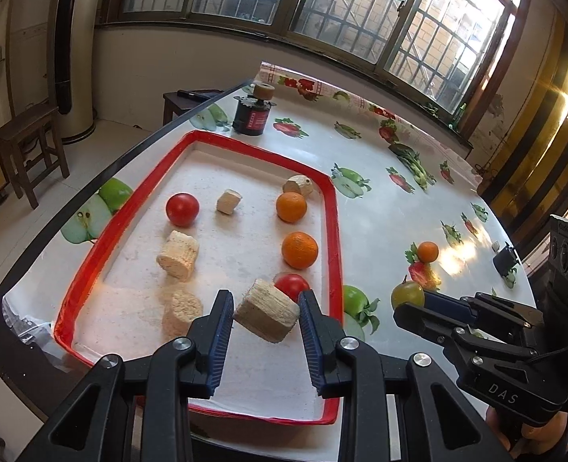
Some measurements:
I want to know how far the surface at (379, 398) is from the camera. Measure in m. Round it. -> 0.05 metres
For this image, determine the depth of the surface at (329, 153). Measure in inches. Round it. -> 18 inches
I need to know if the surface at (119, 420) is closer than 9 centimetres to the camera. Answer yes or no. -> yes
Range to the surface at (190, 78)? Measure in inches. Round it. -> 50 inches
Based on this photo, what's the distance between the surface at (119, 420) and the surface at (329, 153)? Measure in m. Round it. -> 0.48 metres
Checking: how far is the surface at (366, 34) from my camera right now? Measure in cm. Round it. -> 110 centimetres
